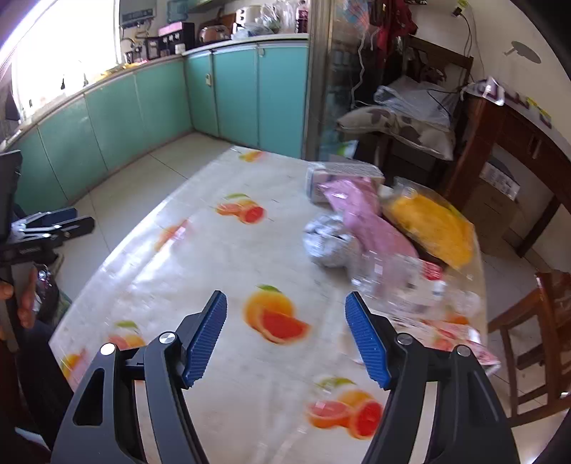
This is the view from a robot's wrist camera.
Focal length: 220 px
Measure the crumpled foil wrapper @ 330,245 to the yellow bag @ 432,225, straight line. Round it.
My estimate is 13 cm.

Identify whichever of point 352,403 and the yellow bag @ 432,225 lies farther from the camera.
It would be the yellow bag @ 432,225.

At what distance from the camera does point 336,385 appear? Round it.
Roughly 17 cm.

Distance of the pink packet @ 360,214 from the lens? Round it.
25 cm from the camera.

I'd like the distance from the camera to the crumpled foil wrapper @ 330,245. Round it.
Close to 23 cm.

